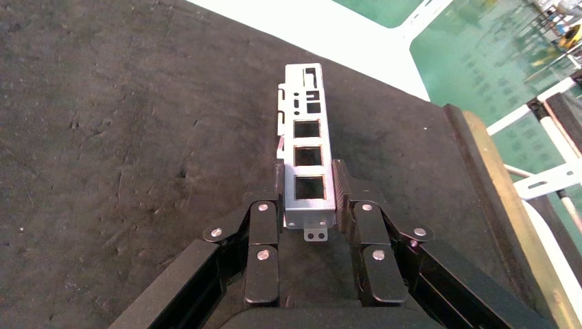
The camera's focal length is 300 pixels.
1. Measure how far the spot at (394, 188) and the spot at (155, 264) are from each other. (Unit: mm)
I get 186 millimetres.
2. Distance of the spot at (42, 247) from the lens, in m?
Estimated at 0.122 metres.
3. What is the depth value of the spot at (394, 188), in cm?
Estimated at 24.6 centimetres.
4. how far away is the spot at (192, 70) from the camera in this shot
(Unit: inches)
That's 8.1 inches.
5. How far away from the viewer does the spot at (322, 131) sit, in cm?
It's about 17.3 centimetres away.
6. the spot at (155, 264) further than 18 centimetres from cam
No.
